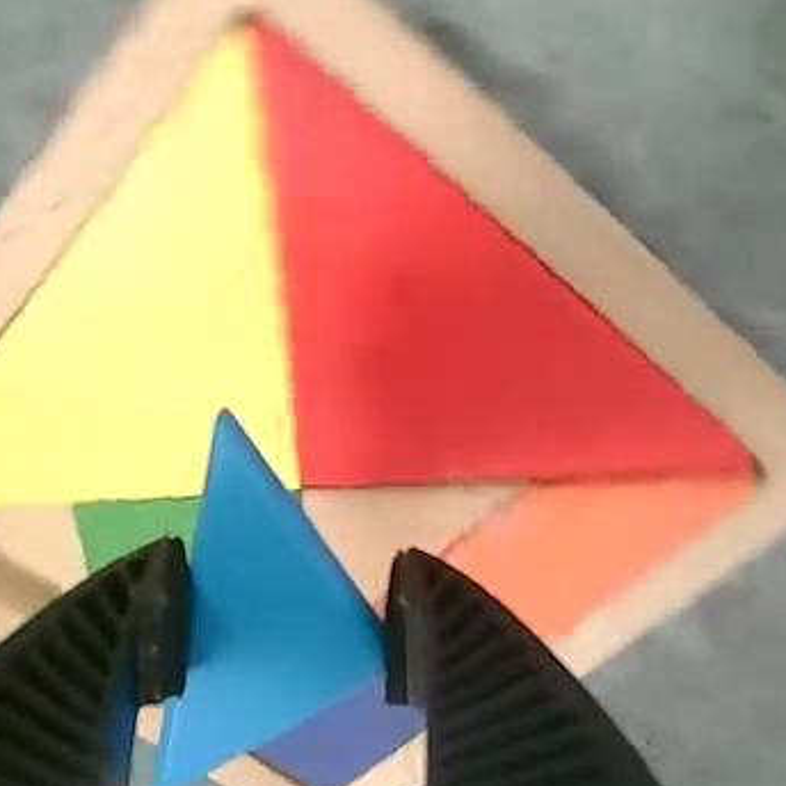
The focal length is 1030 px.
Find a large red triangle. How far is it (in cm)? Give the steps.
Location: (451, 359)
Edges: (302, 473), (512, 238)
Span in pixels = sqrt((512 - 302)**2 + (473 - 238)**2) = 315 px
True span ~ 5.0 cm
Depth = focal length * true span / span in pixels = 1030 * 5.0 / 315 = 16.3 cm
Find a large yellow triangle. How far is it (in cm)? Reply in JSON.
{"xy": [151, 330], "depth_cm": 15.8}
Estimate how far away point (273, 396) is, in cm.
16.1
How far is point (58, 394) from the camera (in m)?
0.164
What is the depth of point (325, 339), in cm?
15.7
